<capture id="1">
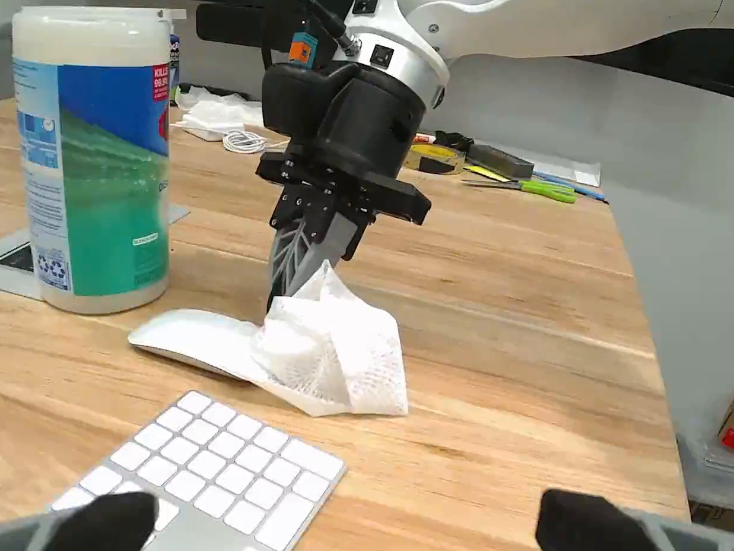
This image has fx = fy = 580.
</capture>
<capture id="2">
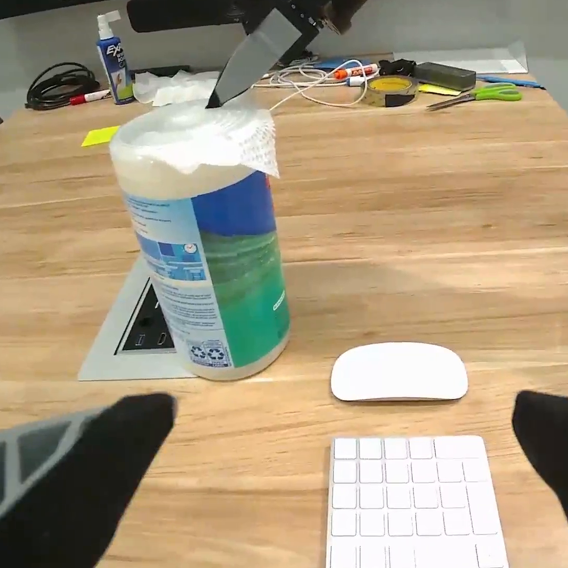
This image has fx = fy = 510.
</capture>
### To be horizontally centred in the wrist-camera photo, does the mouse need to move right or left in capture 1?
Right.

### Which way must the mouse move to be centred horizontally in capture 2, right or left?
Left.

